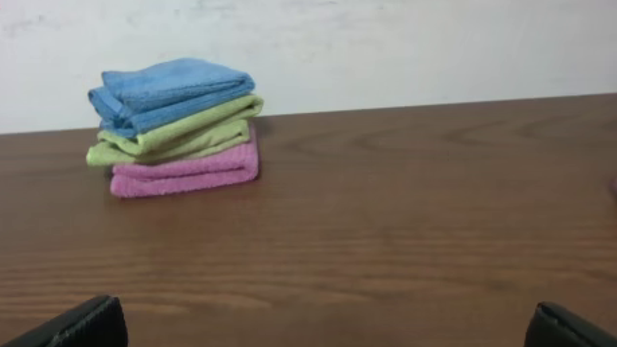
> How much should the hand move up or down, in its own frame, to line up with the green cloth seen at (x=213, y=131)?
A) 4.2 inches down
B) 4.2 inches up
A) 4.2 inches down
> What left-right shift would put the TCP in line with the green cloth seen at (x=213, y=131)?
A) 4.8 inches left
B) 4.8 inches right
A) 4.8 inches left
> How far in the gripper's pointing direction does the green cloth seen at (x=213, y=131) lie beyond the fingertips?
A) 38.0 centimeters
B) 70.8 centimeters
A) 38.0 centimeters
